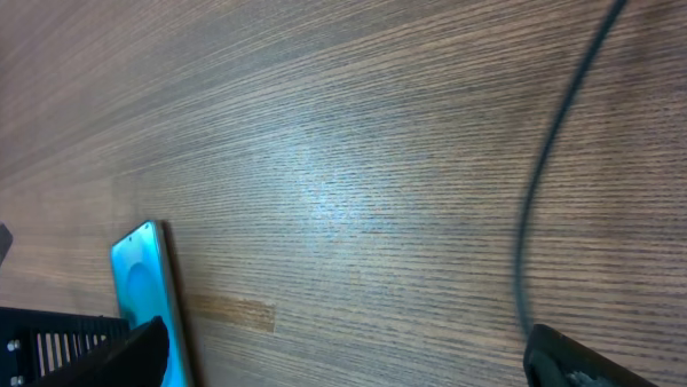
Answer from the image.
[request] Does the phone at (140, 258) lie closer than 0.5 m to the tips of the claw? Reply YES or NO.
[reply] YES
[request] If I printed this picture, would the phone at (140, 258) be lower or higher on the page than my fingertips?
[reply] higher
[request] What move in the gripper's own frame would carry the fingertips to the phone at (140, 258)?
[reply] 0.153 m left, 0.077 m down, 0.157 m forward
